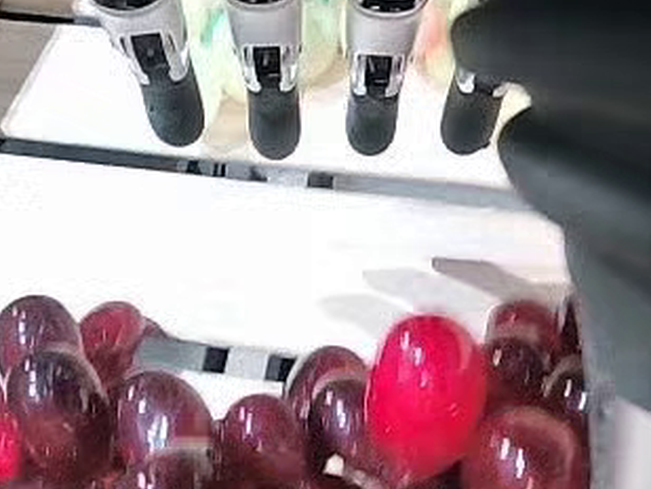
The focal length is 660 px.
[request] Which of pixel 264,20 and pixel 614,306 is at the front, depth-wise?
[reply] pixel 614,306
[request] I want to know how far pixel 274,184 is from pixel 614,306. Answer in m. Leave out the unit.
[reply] 0.185
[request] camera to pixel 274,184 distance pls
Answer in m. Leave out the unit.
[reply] 0.241
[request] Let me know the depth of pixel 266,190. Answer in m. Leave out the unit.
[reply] 0.239
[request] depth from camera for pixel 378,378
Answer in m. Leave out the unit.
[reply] 0.130
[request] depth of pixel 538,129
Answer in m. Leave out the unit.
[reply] 0.065
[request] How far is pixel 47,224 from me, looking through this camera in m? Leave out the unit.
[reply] 0.238
